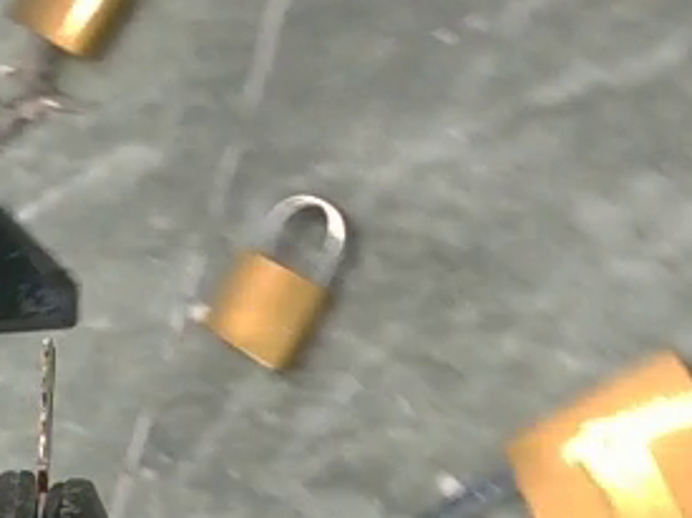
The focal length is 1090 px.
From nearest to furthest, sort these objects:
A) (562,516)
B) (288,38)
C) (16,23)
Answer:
(562,516) < (288,38) < (16,23)

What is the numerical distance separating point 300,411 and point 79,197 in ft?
0.47

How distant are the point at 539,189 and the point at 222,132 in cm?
12.3

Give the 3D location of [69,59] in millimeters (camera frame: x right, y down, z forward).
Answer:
(-118, -86, 463)

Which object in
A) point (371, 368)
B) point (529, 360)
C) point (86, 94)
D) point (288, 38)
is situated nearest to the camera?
point (529, 360)

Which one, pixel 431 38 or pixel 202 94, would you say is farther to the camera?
pixel 202 94

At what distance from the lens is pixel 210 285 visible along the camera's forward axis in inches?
15.47

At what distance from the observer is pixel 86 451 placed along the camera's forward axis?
397mm

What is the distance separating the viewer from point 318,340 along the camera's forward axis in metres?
0.36

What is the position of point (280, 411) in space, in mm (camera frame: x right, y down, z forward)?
(-22, 50, 363)

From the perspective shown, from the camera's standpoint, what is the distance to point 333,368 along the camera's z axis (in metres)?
0.36

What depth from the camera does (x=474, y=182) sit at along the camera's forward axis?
1.163ft

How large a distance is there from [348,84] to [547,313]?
110 millimetres

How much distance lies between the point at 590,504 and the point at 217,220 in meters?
0.17

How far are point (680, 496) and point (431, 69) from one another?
15.9 cm

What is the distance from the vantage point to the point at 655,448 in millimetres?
290

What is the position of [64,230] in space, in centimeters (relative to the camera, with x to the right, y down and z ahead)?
(-11.4, -1.3, 43.7)

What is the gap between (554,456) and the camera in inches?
11.87

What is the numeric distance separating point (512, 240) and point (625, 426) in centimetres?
7.1

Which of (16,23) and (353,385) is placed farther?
(16,23)

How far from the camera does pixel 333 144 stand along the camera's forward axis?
38.4 centimetres

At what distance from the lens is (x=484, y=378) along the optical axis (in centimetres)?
33.3

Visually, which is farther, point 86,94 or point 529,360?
point 86,94
